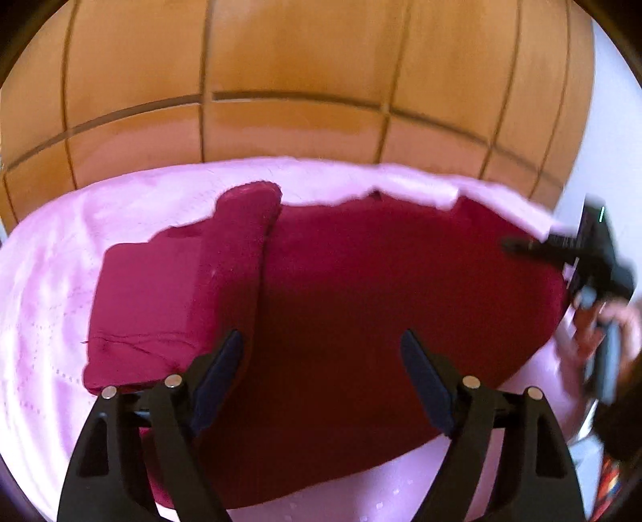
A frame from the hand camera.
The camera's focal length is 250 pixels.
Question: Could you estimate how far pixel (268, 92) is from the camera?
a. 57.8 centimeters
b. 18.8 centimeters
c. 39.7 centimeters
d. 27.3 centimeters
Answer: c

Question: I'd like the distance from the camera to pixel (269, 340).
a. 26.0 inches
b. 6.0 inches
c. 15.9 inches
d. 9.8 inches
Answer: b

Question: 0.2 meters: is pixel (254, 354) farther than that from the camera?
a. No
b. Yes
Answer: a

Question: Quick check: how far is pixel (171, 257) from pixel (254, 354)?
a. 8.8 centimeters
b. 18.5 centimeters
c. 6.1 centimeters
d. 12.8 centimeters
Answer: d

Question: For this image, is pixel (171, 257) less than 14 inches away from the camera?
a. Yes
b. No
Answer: a

